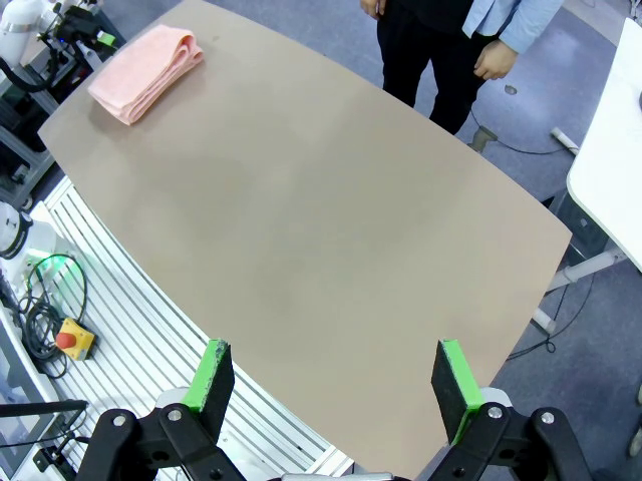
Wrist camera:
Question: the surface at (x=607, y=72) further than 70 cm from cam
(Y/N)
Answer: Y.

Question: Would the towel at (x=146, y=70) be more than 40 cm from the camera in this shot? (Y/N)
Answer: Y.

Question: From the camera's point of view, is the surface at (x=154, y=37) or the surface at (x=53, y=415) farther away?
Answer: The surface at (x=154, y=37).

